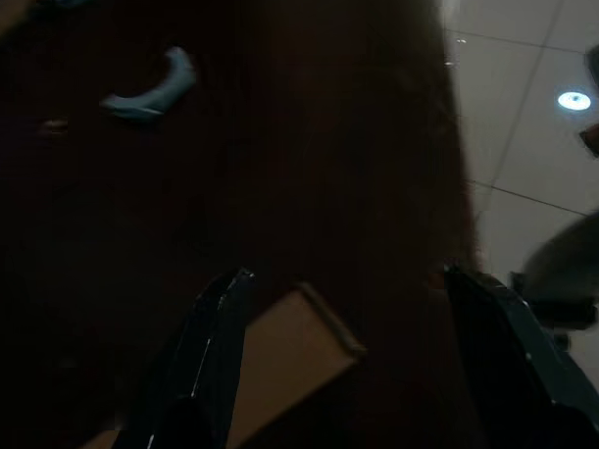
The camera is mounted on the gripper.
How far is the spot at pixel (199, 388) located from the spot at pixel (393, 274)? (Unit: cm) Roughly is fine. It's about 13 cm.
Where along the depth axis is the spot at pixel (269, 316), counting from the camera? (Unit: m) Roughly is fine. 0.18 m.
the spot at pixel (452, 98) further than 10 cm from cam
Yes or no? yes
